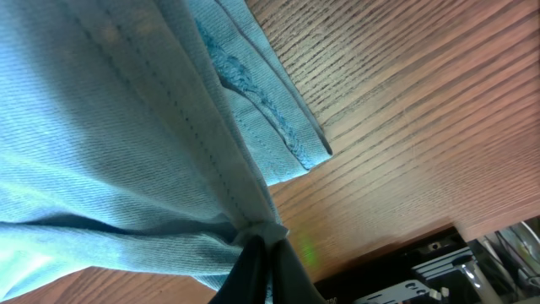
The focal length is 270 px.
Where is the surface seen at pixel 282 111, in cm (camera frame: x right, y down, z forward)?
(0.6, -1.6, 11.3)

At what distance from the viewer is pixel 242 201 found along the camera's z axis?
0.109m

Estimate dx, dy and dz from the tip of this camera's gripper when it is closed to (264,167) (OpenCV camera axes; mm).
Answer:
(-1, -27, 33)

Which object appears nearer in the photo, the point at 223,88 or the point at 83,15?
the point at 83,15

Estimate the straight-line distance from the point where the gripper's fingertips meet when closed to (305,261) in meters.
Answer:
0.170

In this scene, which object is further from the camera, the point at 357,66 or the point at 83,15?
the point at 357,66

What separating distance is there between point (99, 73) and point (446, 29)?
12.5cm

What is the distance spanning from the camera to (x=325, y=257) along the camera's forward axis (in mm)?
247

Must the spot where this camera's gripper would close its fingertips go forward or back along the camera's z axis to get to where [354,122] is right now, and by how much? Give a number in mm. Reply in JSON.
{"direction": "forward", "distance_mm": 37}

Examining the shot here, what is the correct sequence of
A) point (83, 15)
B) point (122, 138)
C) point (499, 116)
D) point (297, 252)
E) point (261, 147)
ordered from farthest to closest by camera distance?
point (297, 252)
point (499, 116)
point (261, 147)
point (122, 138)
point (83, 15)

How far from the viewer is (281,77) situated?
107 mm

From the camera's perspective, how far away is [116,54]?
0.085 m

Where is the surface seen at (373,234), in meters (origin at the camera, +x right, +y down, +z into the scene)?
(0.088, 0.070, 0.228)

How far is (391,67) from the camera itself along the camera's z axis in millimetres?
112

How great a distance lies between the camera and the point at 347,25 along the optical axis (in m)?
0.097

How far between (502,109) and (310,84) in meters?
0.108

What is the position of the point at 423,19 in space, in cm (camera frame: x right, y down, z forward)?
(5.7, -4.8, 9.9)

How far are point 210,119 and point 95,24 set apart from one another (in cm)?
4.5

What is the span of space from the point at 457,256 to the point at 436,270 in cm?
2.8

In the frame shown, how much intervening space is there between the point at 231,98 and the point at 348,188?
0.103m

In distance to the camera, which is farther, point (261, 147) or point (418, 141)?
point (418, 141)

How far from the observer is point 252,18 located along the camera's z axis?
0.090m

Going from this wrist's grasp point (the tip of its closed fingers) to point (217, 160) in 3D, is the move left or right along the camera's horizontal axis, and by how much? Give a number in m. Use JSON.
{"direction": "left", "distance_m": 0.020}

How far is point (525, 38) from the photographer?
0.366 feet

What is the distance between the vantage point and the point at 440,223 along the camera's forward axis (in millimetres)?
232

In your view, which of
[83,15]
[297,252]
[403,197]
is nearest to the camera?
[83,15]

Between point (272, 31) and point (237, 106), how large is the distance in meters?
0.031
